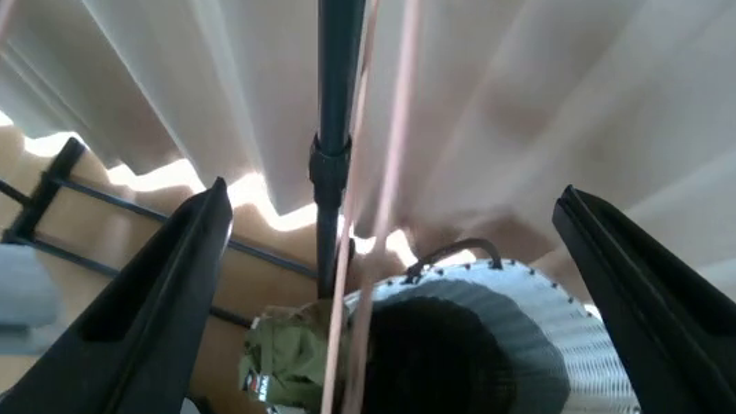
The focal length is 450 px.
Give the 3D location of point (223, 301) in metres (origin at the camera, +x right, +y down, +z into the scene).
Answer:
(-0.330, 0.216, 1.003)

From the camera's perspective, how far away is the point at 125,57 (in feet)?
2.093

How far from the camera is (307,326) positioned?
0.556 m

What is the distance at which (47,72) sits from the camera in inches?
28.79

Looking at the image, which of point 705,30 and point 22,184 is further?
point 22,184

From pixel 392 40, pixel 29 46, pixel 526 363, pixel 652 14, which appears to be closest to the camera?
pixel 652 14

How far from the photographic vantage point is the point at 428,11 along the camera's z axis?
452 mm

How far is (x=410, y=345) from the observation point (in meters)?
0.932

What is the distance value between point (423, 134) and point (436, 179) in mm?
137

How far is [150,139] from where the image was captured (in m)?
0.923

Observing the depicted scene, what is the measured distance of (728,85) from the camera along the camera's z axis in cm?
46.4

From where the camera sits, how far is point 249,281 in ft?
3.327

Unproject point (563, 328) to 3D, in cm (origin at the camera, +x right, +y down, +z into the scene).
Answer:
(32.6, 20.3, 74.0)

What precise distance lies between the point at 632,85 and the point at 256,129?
532 millimetres

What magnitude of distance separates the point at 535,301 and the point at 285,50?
551 millimetres

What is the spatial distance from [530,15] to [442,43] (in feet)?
0.311

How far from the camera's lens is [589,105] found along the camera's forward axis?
53.6cm

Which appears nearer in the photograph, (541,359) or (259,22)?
(259,22)

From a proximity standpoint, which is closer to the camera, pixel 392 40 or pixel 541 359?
pixel 392 40

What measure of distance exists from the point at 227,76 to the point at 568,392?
750mm

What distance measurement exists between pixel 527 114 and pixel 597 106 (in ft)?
0.264

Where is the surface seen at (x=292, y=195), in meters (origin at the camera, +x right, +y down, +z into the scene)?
(-0.169, -0.024, 0.993)

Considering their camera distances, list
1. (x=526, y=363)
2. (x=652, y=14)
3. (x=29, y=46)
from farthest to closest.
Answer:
(x=526, y=363) → (x=29, y=46) → (x=652, y=14)
